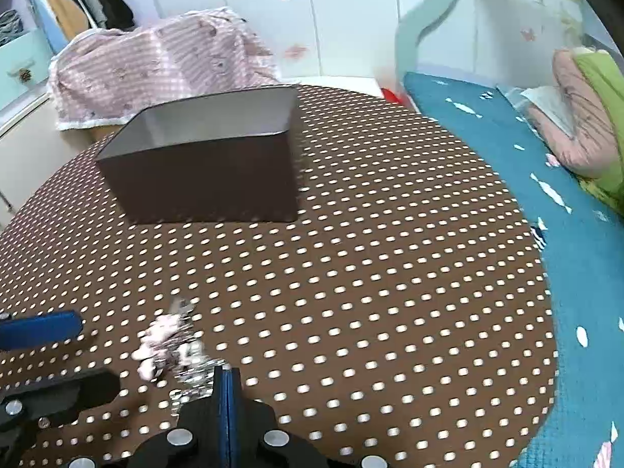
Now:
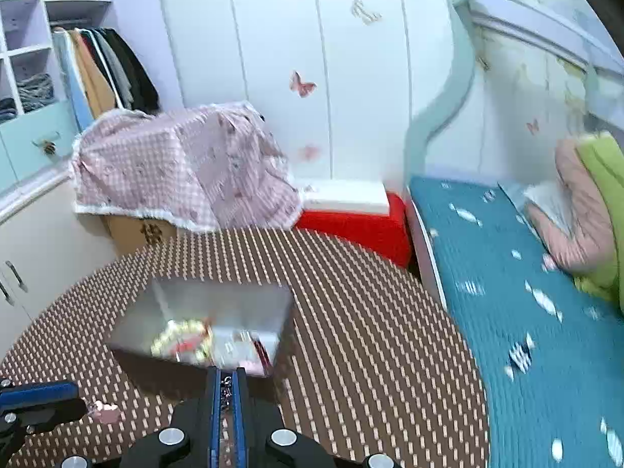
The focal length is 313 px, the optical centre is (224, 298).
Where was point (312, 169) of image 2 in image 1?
[300, 67]
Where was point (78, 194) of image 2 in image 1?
[60, 112]
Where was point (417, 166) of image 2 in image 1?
[410, 64]
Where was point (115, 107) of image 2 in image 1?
[88, 28]
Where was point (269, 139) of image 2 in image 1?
[253, 39]
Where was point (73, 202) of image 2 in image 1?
[55, 121]
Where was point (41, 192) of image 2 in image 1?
[21, 115]
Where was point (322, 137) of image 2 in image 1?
[308, 36]
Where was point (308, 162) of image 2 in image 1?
[296, 60]
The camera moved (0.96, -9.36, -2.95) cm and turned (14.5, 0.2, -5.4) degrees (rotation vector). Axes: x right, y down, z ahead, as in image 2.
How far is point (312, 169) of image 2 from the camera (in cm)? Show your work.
Match in image 1: (300, 67)
Lens distortion: too large to triangulate
Depth by eye ≈ 145.1 cm
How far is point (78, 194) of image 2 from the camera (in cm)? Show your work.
Match in image 1: (60, 112)
Lens distortion: too large to triangulate
Depth by eye ≈ 103.8 cm
